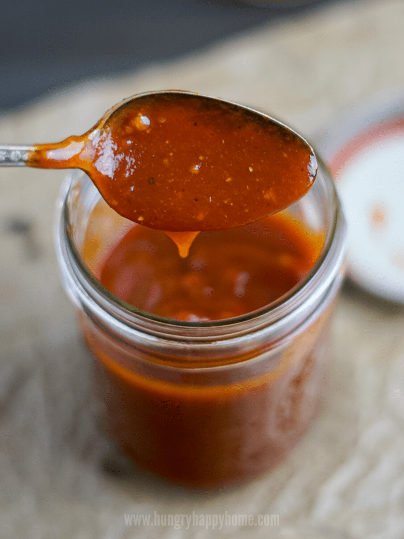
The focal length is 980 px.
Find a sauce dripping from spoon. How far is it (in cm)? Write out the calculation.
Position in the image: (187, 164)
Edges: (30, 153), (314, 172)
Size in pixels = √((314 − 30)² + (172 − 153)²) = 285 px
Actual size ≈ 6.8 cm
Depth = focal length × actual size / size in pixels = 980 × 6.8 / 285 = 23.4 cm
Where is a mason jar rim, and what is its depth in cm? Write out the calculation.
Position in the image: (199, 330)
Edges: (65, 287), (330, 287)
Size in pixels = 330 − 65 = 265 px
Actual size ≈ 6.6 cm
Depth = focal length × actual size / size in pixels = 980 × 6.6 / 265 = 24.4 cm
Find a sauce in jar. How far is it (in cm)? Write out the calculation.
Position in the image: (224, 399)
Edges: (200, 485), (219, 231)
Size in pixels = √((219 − 200)² + (485 − 231)²) = 255 px
Actual size ≈ 7.1 cm
Depth = focal length × actual size / size in pixels = 980 × 7.1 / 255 = 27.3 cm
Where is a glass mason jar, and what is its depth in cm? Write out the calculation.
Position in the image: (203, 363)
Edges: (57, 258), (311, 417)
Size in pixels = √((311 − 57)² + (417 − 258)²) = 300 px
Actual size ≈ 7.8 cm
Depth = focal length × actual size / size in pixels = 980 × 7.8 / 300 = 25.5 cm
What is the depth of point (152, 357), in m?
0.25
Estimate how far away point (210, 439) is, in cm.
26.7
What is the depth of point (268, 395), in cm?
25.9
